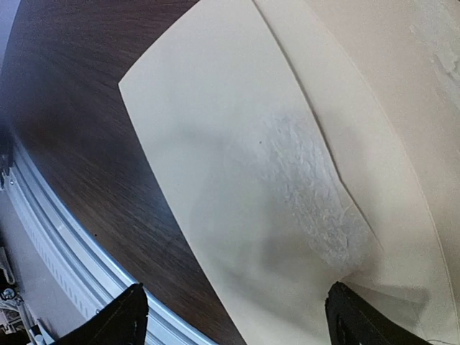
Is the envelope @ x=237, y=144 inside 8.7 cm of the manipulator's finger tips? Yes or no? yes
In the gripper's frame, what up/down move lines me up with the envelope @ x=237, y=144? 5.5 cm up
